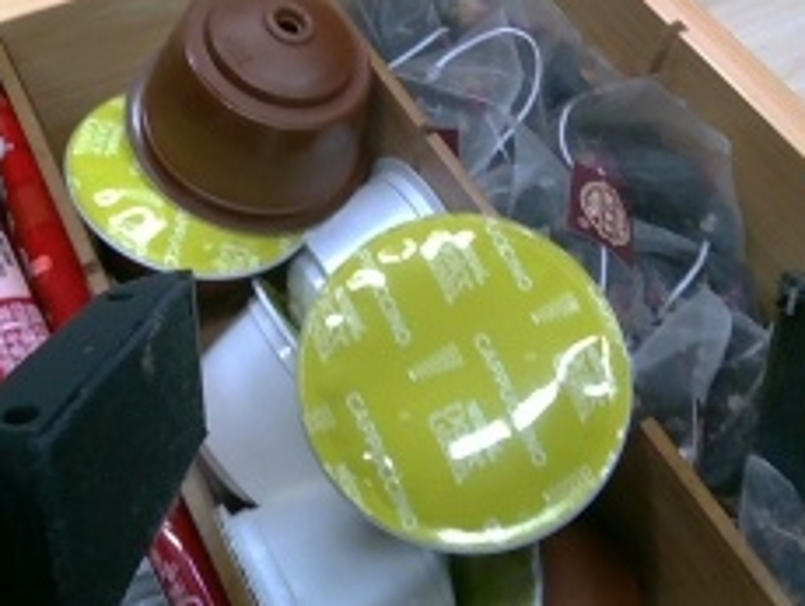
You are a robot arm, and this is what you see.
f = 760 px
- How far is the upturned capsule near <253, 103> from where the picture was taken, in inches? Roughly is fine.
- 6 inches
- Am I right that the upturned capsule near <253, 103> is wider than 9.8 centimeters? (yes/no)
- No
